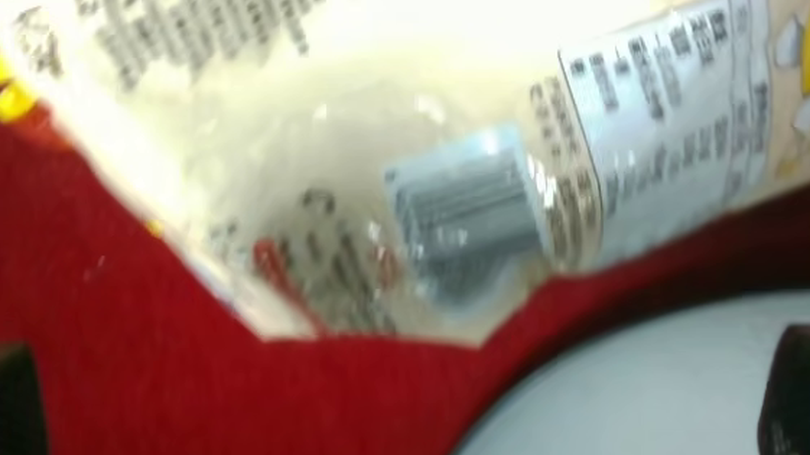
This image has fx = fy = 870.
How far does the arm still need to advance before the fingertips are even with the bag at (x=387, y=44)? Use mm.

The bag at (x=387, y=44): 62 mm.

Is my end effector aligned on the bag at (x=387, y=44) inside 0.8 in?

No

